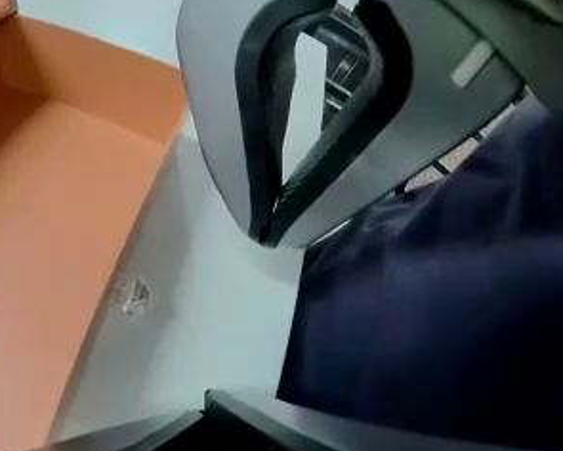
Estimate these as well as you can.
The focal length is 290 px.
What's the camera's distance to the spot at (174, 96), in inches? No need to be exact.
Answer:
6 inches.
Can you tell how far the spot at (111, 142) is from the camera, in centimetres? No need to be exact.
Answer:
15 centimetres.
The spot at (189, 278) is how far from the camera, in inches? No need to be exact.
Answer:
5 inches.
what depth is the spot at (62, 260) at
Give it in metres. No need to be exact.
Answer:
0.10 metres.
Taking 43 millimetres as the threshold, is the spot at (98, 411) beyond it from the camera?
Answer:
Yes.
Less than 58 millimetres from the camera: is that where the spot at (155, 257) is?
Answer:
No.
